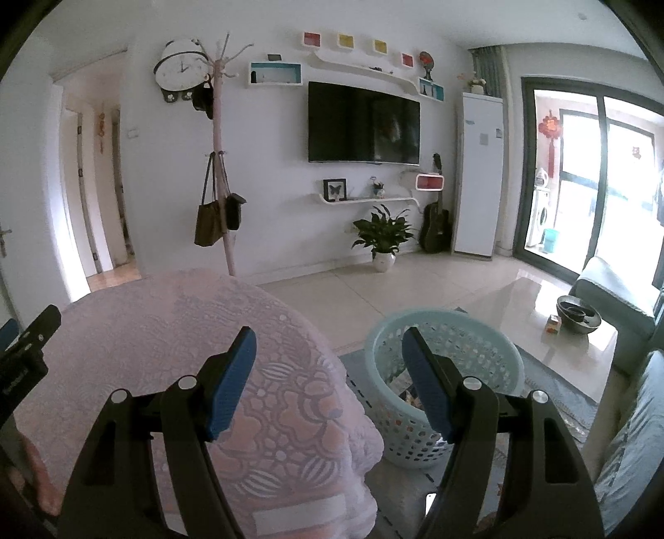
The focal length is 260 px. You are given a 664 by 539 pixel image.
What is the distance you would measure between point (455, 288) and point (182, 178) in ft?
6.870

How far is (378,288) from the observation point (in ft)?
6.018

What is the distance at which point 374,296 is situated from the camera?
172.7 cm

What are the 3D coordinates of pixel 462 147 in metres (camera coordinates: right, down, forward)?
(1.250, -1.171, 2.015)

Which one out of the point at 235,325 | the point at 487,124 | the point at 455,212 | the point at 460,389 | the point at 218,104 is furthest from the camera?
the point at 455,212

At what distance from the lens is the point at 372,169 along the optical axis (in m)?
1.956

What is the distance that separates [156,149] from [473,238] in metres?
2.834

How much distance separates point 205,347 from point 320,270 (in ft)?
6.013

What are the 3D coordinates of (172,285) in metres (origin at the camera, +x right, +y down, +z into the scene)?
(-0.272, 0.025, 0.376)

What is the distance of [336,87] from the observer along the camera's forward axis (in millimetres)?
1518

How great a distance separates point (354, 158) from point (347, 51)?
0.922 metres

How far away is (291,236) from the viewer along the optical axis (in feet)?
6.110

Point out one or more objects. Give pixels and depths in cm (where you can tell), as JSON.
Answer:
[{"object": "potted plant", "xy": [384, 241], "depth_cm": 193.7}, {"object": "light blue perforated basket", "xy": [452, 331], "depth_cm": 43.8}, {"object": "bowl", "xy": [576, 319]}, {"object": "sofa", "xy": [640, 434]}]

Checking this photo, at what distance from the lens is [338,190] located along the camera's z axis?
6.195 feet

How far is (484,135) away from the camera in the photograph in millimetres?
1866

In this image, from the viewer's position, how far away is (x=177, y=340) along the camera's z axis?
10.12 inches

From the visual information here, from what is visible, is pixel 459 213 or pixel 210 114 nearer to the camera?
pixel 210 114

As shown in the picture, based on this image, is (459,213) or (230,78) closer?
(230,78)
